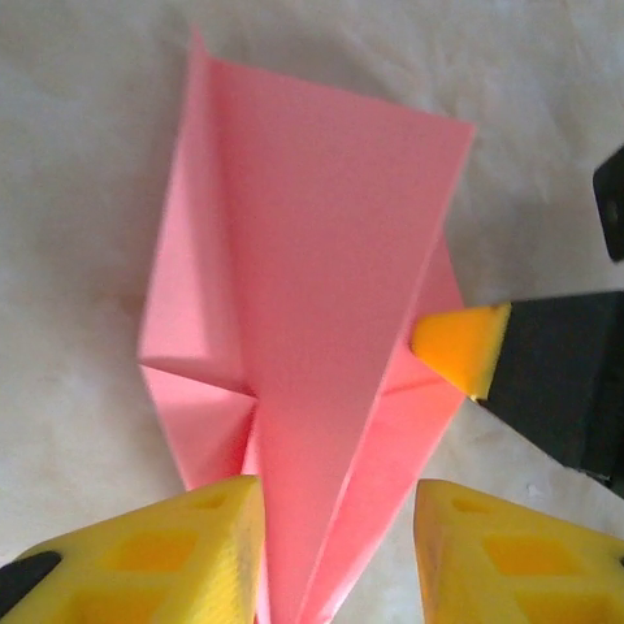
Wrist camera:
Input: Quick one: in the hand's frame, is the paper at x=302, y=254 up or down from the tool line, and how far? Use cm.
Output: up by 2.6 centimeters
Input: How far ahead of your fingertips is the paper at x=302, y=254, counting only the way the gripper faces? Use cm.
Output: 6.5 centimeters
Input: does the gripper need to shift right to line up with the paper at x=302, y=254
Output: no
